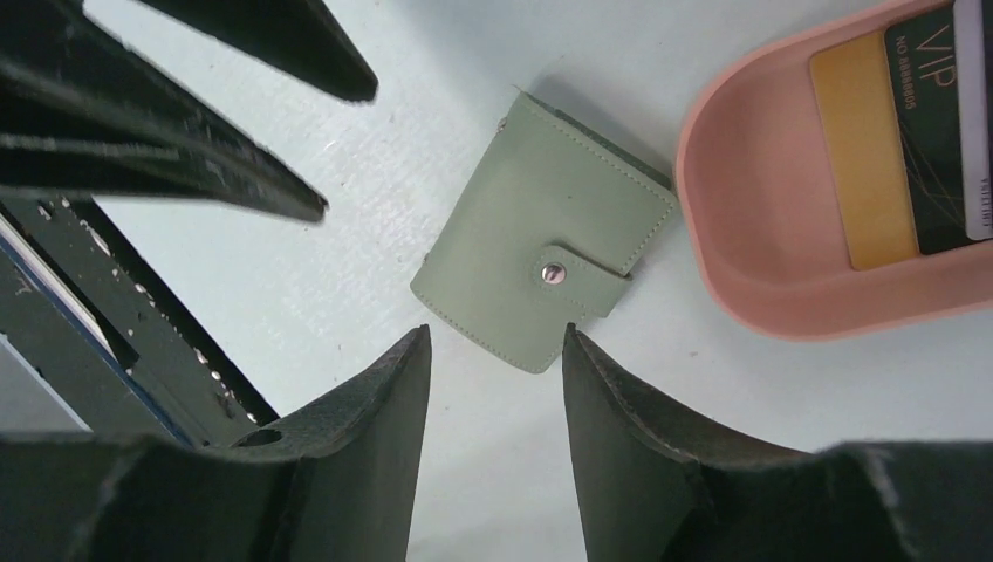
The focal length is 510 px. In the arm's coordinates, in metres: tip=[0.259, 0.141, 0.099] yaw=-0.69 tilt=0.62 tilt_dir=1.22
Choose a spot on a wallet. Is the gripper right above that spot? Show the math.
Wallet: pixel (563, 207)
Going straight down, the gripper lands at: (535, 271)
Error right in the image: about 0.011 m
Error up in the image: about 0.027 m
Image right, in the arm's axes = (cos(yaw), sin(yaw)) = (cos(-0.69), sin(-0.69)) = (0.771, -0.637)
Image up, in the arm's axes = (-sin(yaw), cos(yaw)) = (0.637, 0.771)
Move = error right * image right + error up * image up = 0.011 * (0.771, -0.637) + 0.027 * (0.637, 0.771) = (0.026, 0.014) m
Target = tip + move = (0.259, 0.141) + (0.026, 0.014) = (0.285, 0.155) m
Length of the move = sqrt(0.026^2 + 0.014^2) = 0.030 m
Lined up (within 0.02 m)? 0.030 >= 0.02, so no
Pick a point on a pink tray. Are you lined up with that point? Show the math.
Pink tray: pixel (753, 169)
Going straight down, the gripper lands at: (535, 271)
Error right in the image: about 0.084 m
Error up in the image: about 0.044 m
Image right, in the arm's axes = (cos(yaw), sin(yaw)) = (cos(-0.69), sin(-0.69)) = (0.771, -0.637)
Image up, in the arm's axes = (-sin(yaw), cos(yaw)) = (0.637, 0.771)
Move = error right * image right + error up * image up = 0.084 * (0.771, -0.637) + 0.044 * (0.637, 0.771) = (0.093, -0.020) m
Target = tip + move = (0.259, 0.141) + (0.093, -0.020) = (0.352, 0.121) m
Length of the move = sqrt(0.093^2 + (-0.020)^2) = 0.095 m
Lined up (within 0.02 m)? 0.095 >= 0.02, so no
